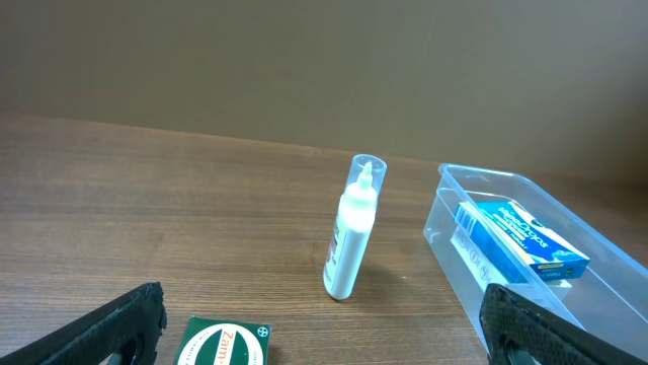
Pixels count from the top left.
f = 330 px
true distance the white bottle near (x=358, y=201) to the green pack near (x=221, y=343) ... 0.15 m
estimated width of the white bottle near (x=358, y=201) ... 0.03 m
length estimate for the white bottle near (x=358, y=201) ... 0.14 m
